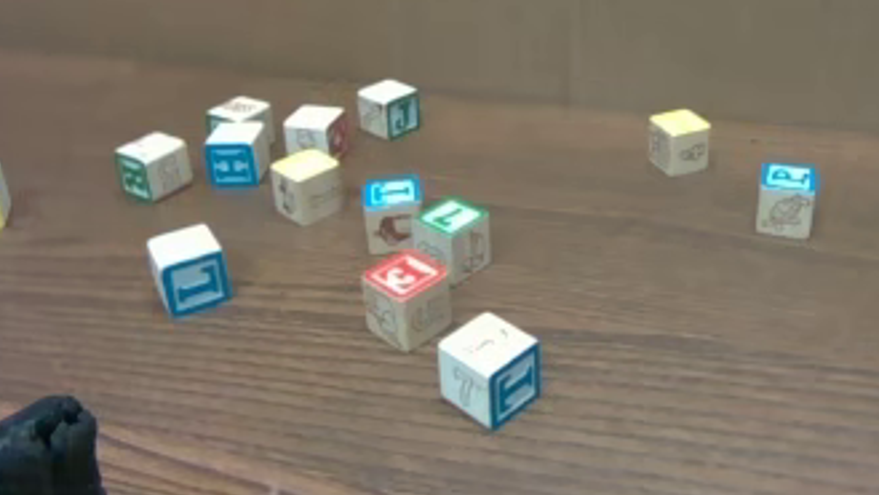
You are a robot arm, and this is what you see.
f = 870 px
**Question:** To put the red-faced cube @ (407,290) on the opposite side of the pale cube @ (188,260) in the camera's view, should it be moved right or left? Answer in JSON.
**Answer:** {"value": "left"}

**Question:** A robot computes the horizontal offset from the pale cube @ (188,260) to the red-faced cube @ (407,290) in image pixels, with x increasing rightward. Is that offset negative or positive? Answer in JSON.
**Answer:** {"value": "positive"}

